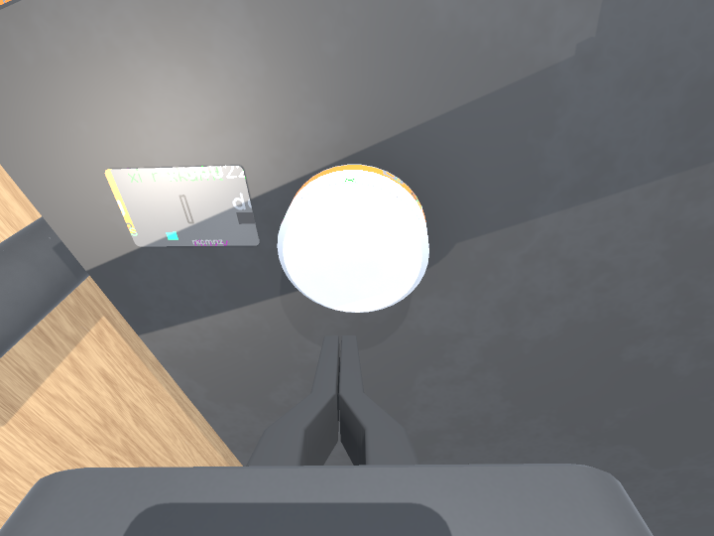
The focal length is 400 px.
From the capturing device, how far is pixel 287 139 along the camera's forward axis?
0.727ft

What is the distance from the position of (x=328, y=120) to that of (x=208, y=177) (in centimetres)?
8.0

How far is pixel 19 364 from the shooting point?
1.711 ft

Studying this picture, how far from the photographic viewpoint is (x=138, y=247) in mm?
271

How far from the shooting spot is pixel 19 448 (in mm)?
502

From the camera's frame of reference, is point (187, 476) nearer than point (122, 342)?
Yes

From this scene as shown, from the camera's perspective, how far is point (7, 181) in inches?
21.76

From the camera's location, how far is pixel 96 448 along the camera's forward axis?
602 mm

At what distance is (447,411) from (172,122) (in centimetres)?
29.8

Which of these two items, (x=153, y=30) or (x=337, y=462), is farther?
(x=337, y=462)

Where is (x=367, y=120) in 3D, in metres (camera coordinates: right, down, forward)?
(0.006, -0.078, 0.212)

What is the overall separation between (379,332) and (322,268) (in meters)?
0.093

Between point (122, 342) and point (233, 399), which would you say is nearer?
point (233, 399)

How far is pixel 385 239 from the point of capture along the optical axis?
21.2 centimetres

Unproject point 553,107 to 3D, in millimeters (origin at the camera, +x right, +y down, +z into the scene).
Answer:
(99, -81, 202)

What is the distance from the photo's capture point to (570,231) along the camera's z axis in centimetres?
24.0

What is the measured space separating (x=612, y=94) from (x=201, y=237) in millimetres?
245
